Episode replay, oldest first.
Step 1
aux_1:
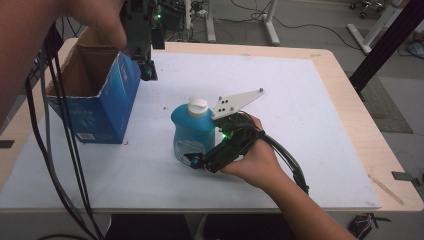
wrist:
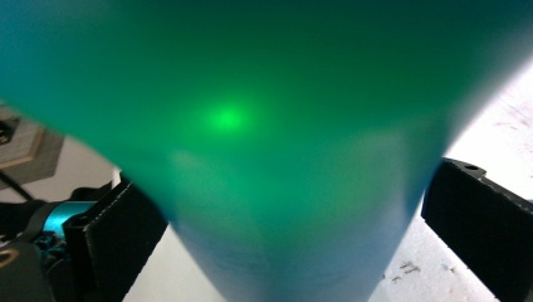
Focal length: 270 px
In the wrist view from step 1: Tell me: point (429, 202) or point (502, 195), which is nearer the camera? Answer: Point (502, 195).
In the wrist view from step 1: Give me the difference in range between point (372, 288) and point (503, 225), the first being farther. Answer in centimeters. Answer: 8.2cm.
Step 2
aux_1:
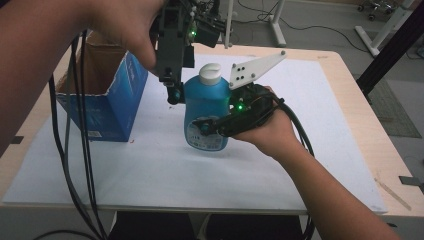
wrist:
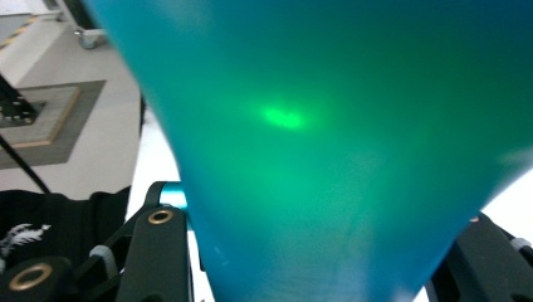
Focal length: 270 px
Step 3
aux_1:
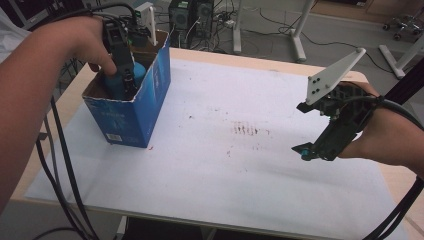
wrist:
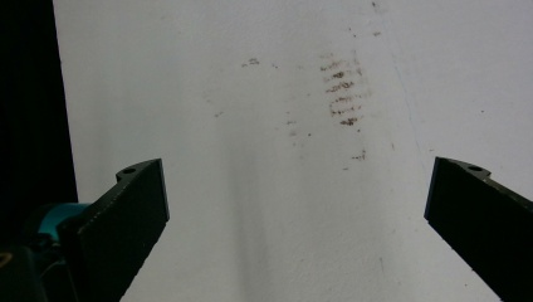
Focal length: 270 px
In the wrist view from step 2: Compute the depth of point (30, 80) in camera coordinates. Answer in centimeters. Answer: 156.3cm.
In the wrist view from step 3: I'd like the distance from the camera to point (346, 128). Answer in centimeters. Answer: 25.3cm.
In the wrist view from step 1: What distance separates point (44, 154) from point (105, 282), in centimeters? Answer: 142.9cm.
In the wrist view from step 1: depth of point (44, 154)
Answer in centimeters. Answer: 116.3cm.
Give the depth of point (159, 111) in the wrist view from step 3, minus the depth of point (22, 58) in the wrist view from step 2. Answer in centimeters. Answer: -150.8cm.
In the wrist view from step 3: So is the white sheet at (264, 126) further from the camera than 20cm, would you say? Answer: Yes.
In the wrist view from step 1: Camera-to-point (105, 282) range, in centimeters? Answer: 6.4cm.
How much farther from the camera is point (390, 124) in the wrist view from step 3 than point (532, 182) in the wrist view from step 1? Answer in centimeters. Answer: 9.4cm.
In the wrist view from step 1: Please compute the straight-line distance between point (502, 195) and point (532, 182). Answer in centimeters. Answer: 14.0cm.
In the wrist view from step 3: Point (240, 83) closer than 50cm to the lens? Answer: Yes.
